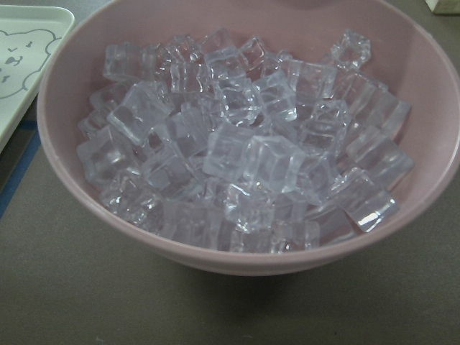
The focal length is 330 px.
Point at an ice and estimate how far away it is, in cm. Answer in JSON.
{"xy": [366, 201], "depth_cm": 16.0}
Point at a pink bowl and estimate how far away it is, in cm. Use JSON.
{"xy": [410, 61], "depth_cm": 19.1}
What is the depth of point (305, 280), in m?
0.204
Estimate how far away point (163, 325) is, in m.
0.189
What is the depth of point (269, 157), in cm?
16.8
